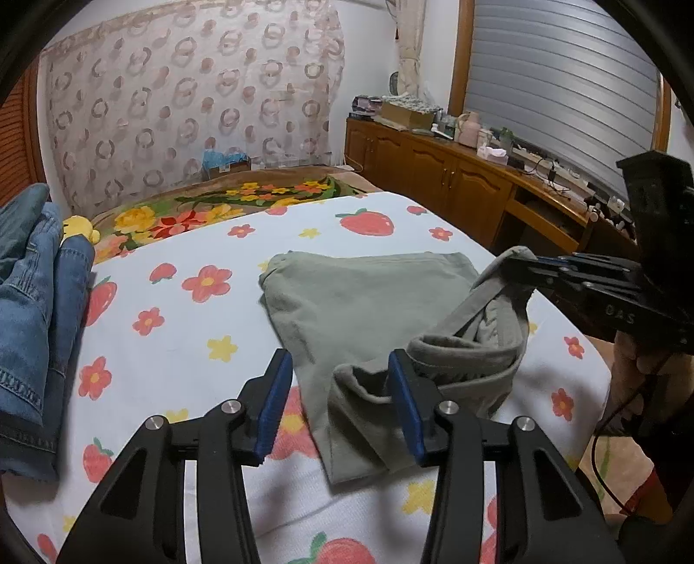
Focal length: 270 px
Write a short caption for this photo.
Two grippers handling a cloth garment in a bedroom
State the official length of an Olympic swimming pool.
An Olympic swimming pool is 50 metres long.
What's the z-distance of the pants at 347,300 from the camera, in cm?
22.5
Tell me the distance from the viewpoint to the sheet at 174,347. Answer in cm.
19.1
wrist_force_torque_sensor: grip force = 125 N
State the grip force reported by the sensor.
125 N
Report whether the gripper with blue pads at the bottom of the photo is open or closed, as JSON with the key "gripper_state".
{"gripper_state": "open"}
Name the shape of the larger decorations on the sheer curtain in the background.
Rings
